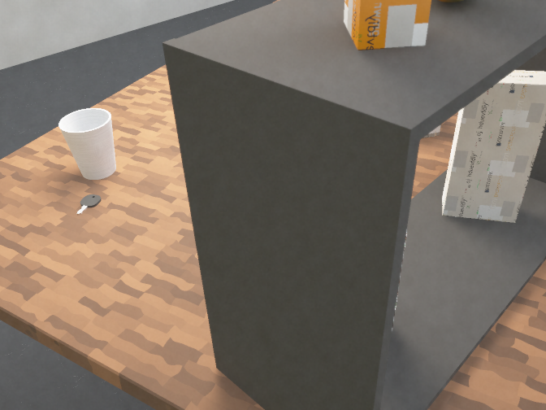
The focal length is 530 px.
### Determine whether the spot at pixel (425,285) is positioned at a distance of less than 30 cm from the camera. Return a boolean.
False

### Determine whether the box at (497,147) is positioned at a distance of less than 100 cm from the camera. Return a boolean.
True

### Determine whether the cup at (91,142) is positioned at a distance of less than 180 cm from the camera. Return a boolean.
True

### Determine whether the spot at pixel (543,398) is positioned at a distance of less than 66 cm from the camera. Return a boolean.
True

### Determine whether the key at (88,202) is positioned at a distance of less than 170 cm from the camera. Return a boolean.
True

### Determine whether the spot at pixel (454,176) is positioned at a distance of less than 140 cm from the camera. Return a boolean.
True

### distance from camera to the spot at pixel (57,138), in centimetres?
90 cm.

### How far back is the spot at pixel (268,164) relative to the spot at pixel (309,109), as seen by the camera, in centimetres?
Approximately 4 cm.

